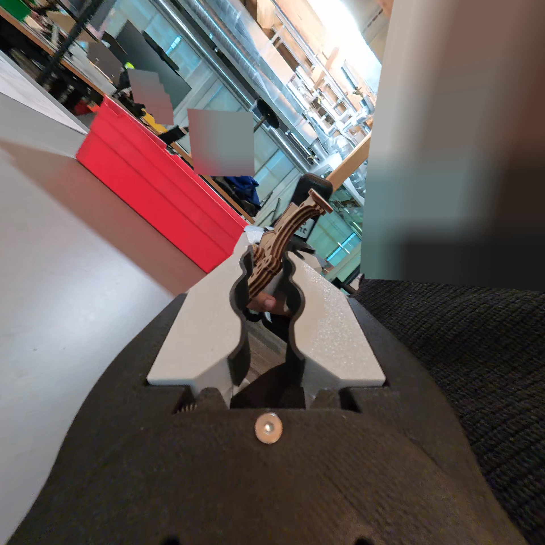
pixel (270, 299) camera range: 252 mm
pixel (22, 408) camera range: 100 mm
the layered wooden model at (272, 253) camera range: 147 mm
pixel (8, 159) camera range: 226 mm
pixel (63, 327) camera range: 141 mm
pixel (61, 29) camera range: 1912 mm
